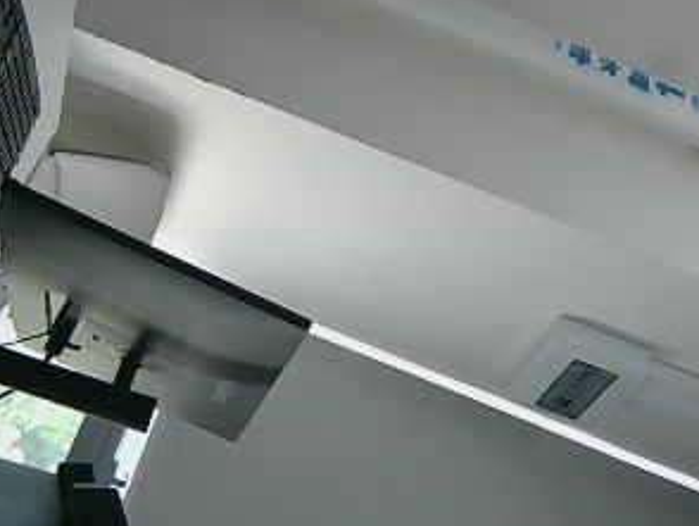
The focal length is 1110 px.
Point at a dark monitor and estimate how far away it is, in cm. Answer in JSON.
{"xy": [210, 343], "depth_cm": 114.0}
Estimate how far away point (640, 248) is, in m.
2.46
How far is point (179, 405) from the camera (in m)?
1.37
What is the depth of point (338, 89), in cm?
246.7
